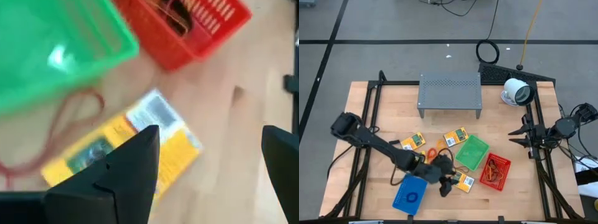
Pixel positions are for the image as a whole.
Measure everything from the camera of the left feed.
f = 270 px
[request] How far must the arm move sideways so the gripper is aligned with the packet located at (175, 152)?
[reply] left: 2.0 cm
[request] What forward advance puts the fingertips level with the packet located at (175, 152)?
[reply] 9.7 cm
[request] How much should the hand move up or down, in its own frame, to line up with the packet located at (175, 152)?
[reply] down: 7.4 cm
